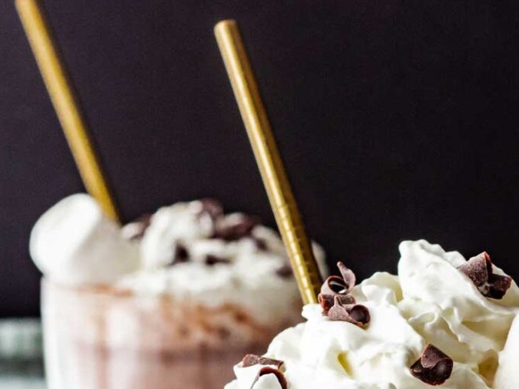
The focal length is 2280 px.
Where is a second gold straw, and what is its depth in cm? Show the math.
Location: (269, 159)
Edge pixels: (224, 22), (315, 301)
Size in pixels = √((315 - 224)² + (301 - 22)²) = 293 px
True size ≈ 7.1 cm
Distance from the camera = focal length · true size / size in pixels = 2280 · 7.1 / 293 = 55.2 cm
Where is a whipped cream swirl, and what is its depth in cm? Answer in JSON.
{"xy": [391, 373], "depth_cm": 48.6}
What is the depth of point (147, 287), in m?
0.742
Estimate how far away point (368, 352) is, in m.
0.492
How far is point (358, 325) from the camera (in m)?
0.498
